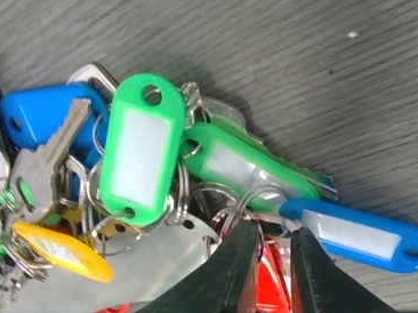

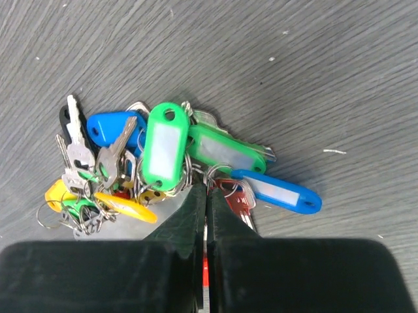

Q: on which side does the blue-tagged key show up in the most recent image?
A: Right.
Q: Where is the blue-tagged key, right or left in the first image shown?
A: Right.
